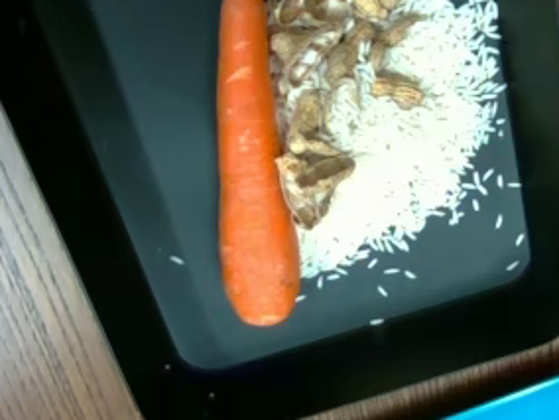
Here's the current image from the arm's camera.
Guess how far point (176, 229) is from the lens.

around 10.8 inches

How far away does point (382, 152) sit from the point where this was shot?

around 9.8 inches

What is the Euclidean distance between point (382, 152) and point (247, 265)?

around 2.7 inches

